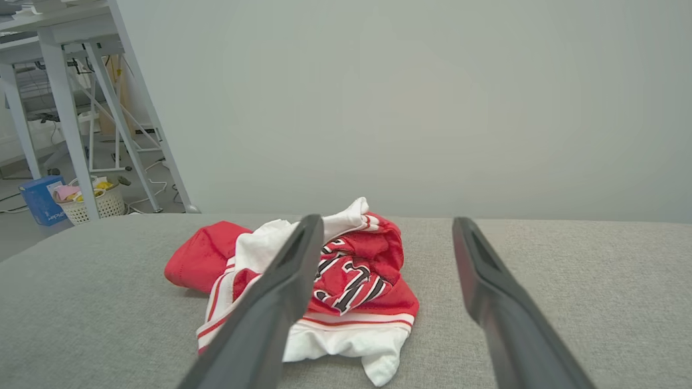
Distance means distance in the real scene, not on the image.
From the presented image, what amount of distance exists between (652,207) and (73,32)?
1.485 meters

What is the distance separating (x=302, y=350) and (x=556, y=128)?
522 mm

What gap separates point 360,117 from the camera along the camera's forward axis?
626 millimetres

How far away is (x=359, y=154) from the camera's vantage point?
26.02 inches

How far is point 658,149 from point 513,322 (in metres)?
0.628

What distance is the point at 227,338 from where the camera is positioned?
0.225 ft

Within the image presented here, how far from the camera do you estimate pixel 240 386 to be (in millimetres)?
62

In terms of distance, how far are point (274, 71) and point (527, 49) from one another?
454 millimetres

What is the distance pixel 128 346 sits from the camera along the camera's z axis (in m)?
0.303

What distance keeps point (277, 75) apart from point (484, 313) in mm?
654

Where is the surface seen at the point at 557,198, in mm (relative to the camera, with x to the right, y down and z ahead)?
(385, 8, 560)

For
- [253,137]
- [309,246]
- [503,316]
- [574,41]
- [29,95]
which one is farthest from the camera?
[29,95]

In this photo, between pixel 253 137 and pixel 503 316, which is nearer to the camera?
pixel 503 316

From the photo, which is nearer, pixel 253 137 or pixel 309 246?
pixel 309 246

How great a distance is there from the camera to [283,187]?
2.520 feet

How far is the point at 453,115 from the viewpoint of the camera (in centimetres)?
56.3

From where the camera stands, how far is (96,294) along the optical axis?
15.02 inches

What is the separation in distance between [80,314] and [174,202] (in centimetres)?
138.8

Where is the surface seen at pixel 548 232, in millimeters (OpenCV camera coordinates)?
(253, 48, 384)

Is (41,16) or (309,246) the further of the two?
(41,16)

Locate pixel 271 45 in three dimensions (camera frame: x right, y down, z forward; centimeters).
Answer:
(-13.9, -28.2, 62.9)

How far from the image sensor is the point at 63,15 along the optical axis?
0.858 metres

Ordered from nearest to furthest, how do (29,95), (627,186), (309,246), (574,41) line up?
(309,246) < (574,41) < (627,186) < (29,95)
